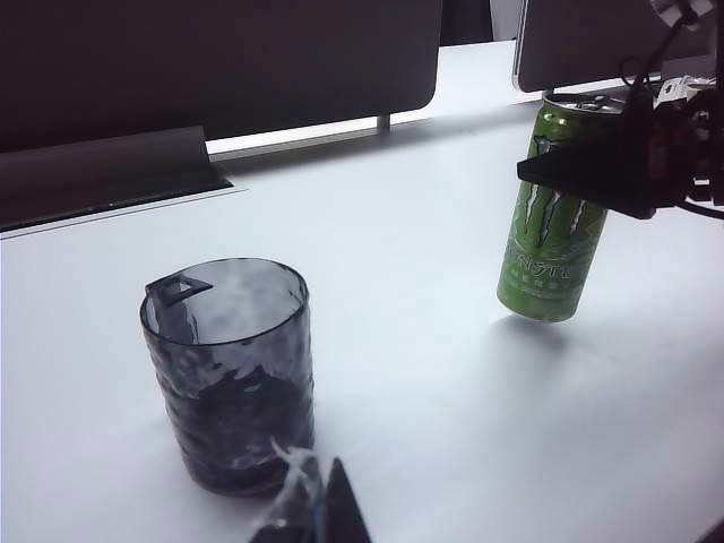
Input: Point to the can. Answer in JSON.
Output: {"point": [551, 248]}
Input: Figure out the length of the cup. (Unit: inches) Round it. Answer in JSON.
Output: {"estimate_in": 5}
